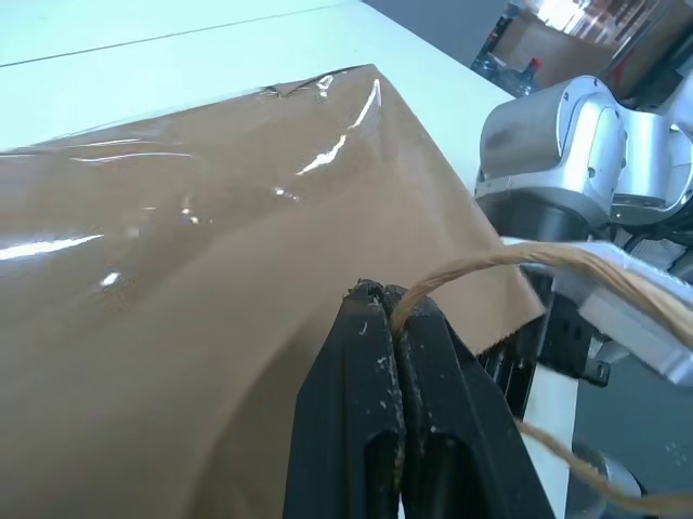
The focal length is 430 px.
- farther from camera (the spot at pixel (669, 102) vs the spot at pixel (521, 285)): spot at pixel (669, 102)
- less depth (the spot at pixel (604, 176) vs the spot at pixel (492, 89)): spot at pixel (604, 176)
- camera depth of the spot at pixel (628, 135) (mm): 223
- the spot at pixel (368, 340) z-depth (mm): 71
- the spot at pixel (553, 214) depth (from camera) (mm): 200
- the spot at pixel (368, 340) to the spot at pixel (604, 176) dist (mm): 180
